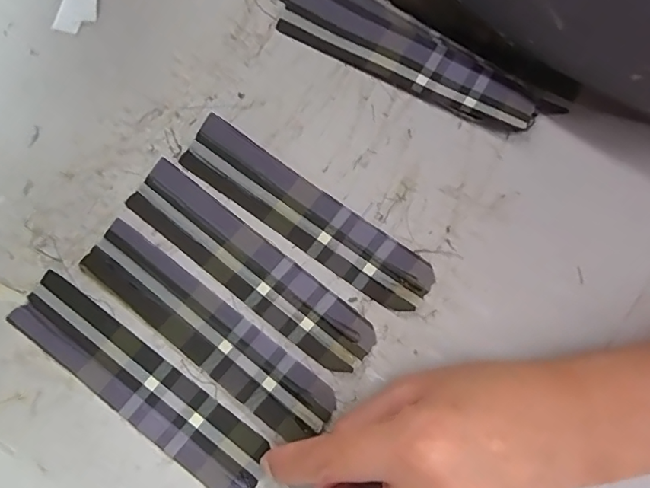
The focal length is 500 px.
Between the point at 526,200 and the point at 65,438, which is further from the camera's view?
the point at 526,200

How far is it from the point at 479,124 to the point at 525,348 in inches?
4.60

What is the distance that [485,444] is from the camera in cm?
17.5

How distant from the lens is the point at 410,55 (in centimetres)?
27.7

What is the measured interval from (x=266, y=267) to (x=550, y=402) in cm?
13.8

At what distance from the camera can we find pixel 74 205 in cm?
25.7

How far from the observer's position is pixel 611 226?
0.839ft

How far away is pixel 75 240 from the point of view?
25.1 cm

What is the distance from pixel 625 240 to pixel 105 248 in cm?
25.8

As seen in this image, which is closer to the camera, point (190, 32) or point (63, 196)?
point (63, 196)

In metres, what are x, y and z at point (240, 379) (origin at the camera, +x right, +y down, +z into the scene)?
(-0.040, 0.064, 0.232)

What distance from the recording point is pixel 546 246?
0.252m

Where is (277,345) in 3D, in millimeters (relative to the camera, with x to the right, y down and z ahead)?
(-23, 49, 239)

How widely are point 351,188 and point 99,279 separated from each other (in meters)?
0.135

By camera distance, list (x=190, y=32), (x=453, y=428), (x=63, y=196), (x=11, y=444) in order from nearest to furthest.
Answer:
(x=453, y=428) < (x=11, y=444) < (x=63, y=196) < (x=190, y=32)

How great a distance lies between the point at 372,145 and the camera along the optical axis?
0.268 meters

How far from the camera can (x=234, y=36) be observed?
0.933 ft

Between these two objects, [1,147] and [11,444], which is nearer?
[11,444]

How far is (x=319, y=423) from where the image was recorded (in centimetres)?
22.7

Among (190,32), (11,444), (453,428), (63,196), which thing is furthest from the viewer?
(190,32)

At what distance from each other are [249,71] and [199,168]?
61mm

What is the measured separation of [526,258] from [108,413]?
21.4 cm

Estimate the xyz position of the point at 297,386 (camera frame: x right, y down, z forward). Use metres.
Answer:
(-0.013, 0.067, 0.233)
